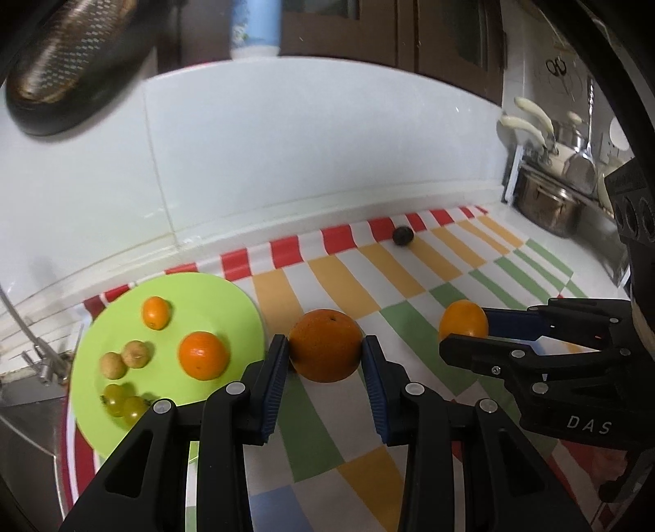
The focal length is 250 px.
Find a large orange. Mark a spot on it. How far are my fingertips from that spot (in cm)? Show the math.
Where the fingertips would meet: pixel (324, 343), depth ≈ 13.1 cm
Large orange: pixel (326, 339), depth ≈ 11.3 cm
Forward = object depth − fingertip depth = 11.3 − 13.1 = -1.8 cm
Right of the fingertips ≈ 0.1 cm
Down from the fingertips ≈ -0.7 cm
Straight-line distance = √(forward² + right² + down²) = √((-1.8)² + 0.1² + (-0.7)²) = 1.9 cm
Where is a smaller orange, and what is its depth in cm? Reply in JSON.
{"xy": [203, 357], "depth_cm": 16.2}
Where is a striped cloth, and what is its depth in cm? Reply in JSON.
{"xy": [324, 473], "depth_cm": 13.0}
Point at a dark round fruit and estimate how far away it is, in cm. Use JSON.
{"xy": [403, 235], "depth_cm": 32.7}
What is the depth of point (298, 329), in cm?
11.9
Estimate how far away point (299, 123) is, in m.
0.251
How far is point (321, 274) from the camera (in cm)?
29.2
